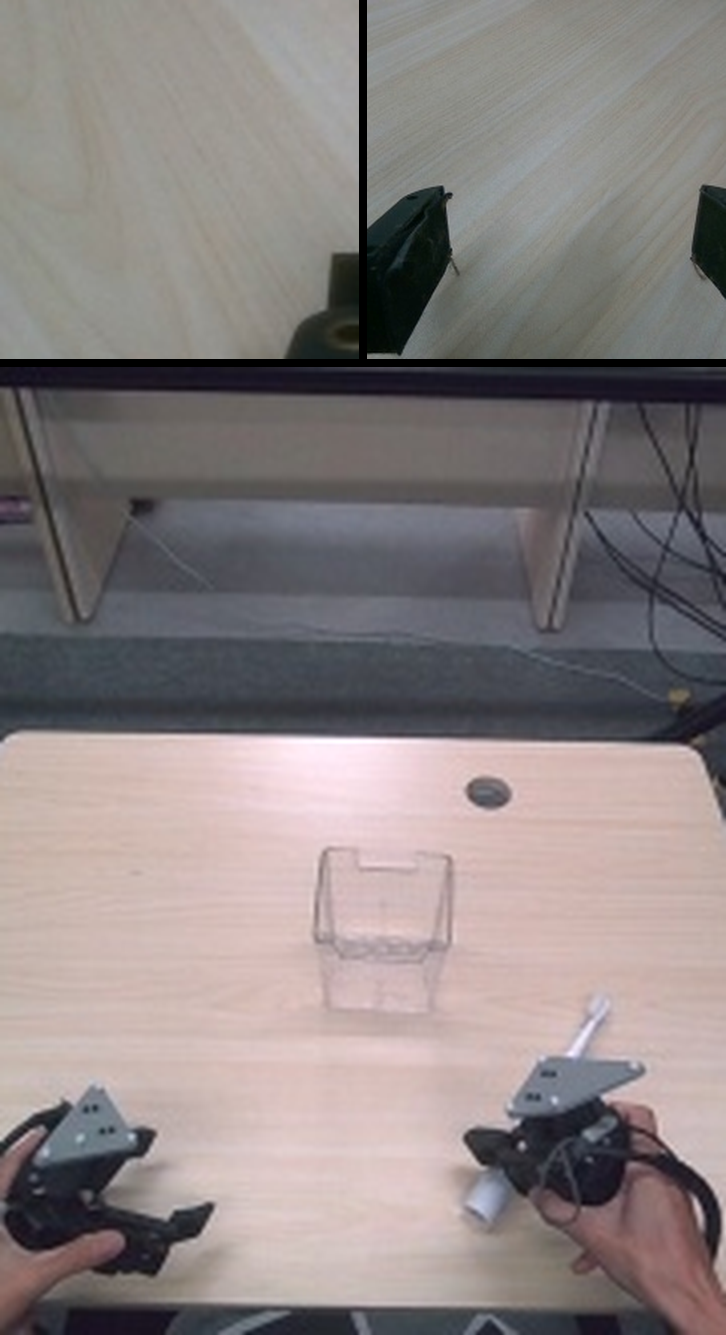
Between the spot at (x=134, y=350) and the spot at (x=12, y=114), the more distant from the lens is the spot at (x=12, y=114).
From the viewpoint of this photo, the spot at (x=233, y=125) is 15.4 cm away.
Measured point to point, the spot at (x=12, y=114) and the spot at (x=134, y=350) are 6.1 cm apart.
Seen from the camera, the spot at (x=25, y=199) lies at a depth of 16.1 cm.
